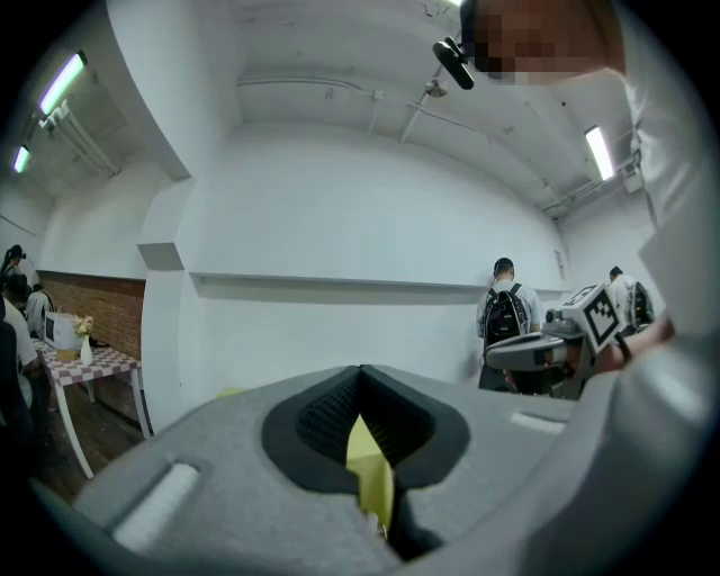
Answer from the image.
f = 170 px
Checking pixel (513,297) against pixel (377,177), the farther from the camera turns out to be pixel (377,177).
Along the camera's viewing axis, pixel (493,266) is 1.42m out.
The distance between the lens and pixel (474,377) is 1.30m.
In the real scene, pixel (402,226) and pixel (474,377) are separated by 1.52m, point to point.
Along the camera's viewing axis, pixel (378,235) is 1.19m out.
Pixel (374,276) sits 1.12m from the camera.
